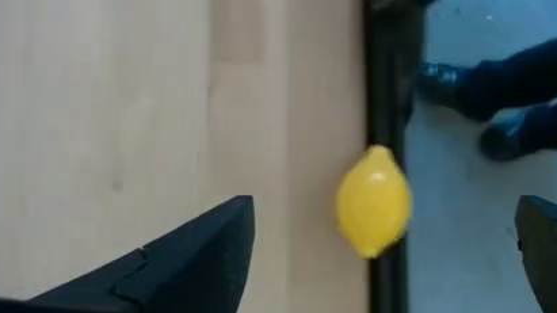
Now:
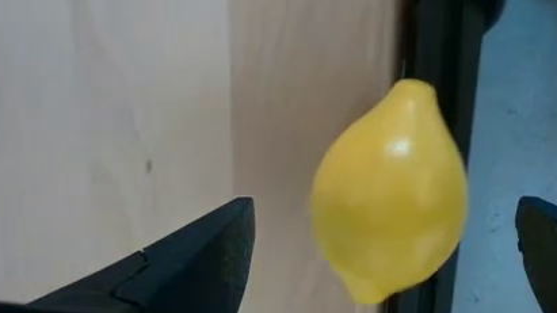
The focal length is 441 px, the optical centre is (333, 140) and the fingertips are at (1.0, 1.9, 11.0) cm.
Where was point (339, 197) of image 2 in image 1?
[350, 200]
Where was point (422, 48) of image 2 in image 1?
[380, 137]
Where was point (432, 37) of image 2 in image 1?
[384, 132]
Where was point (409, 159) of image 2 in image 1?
[383, 181]
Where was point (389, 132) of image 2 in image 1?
[372, 168]
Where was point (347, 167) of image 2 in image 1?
[352, 186]
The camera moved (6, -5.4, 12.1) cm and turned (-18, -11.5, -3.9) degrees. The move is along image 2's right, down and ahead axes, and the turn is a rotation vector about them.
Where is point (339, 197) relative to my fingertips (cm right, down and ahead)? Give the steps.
Same point in image 1: (350, 200)
Lens distortion: small
With the camera's turn undone = (350, 200) rotated by (18, 11.5, 3.9) degrees = (442, 64)
Disparity in y = 64 - 197 = -133 px
Pixels from centre = 64 - 140 = -76 px
Depth = (focal length · move down - pixels from centre · move ahead) / disparity = (441 · (-5.4) - (-76) · 12.1) / (-133) = (-2381.4 - (-919.6)) / (-133) = -1461.8 / (-133) = 11.0 cm
Right of the camera = (x - centre x) · depth / focal length = (339 - 333) · 11.0 / 441 = 0.1 cm
Down from the camera = (y - centre y) · depth / focal length = (197 - 140) · 11.0 / 441 = 1.4 cm
Offset = (right, down, depth) - fingertips = (0.1, 1.4, 11.0) - (1.0, 1.9, 11.0) = (-0.9, -0.5, 0.0) cm
Between the fingers? yes
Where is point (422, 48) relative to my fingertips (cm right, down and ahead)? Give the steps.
Same point in image 1: (380, 137)
Lens distortion: small
With the camera's turn undone = (380, 137) rotated by (18, 11.5, 3.9) degrees = (484, -4)
Disparity in x = 484 - 422 = 62 px
Pixels from centre = 484 - 333 = 151 px
Depth = (focal length · move right - pixels from centre · move ahead) / disparity = (441 · 6 - 151 · 12.1) / 62 = (2646 - 1827.1) / 62 = 818.9 / 62 = 13.2 cm
Right of the camera = (x - centre x) · depth / focal length = (422 - 333) · 13.2 / 441 = 2.7 cm
Down from the camera = (y - centre y) · depth / focal length = (48 - 140) · 13.2 / 441 = -2.8 cm
Offset = (right, down, depth) - fingertips = (2.7, -2.8, 13.2) - (1.0, 1.9, 11.0) = (1.7, -4.7, 2.2) cm
Between the fingers? no
